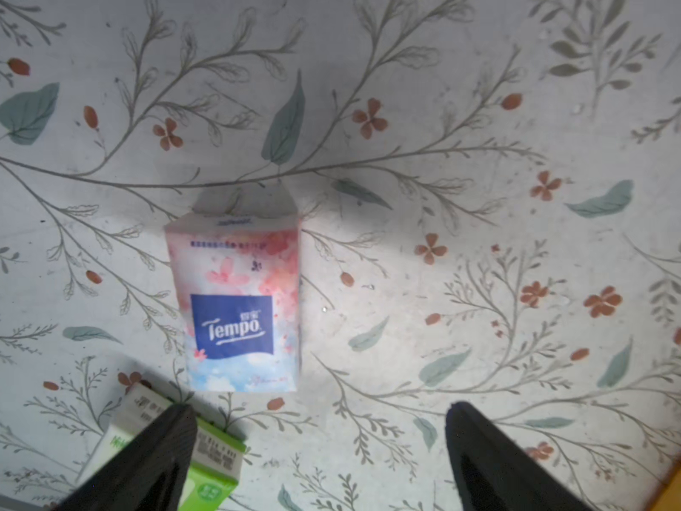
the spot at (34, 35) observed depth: 0.103 metres
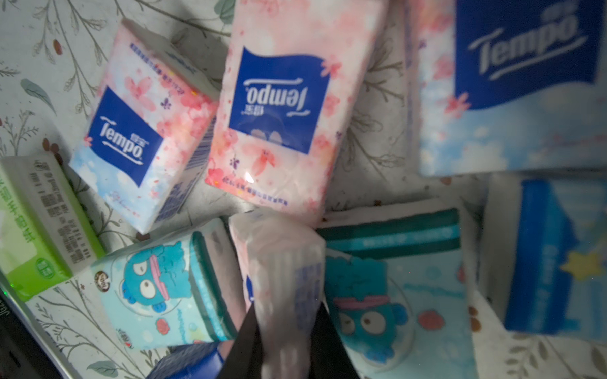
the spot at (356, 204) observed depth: 0.115 metres
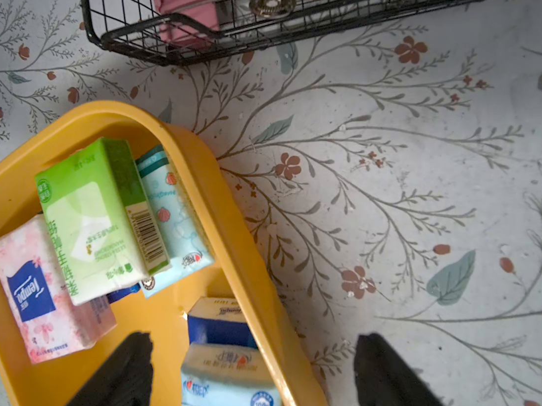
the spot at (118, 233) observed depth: 0.175 metres
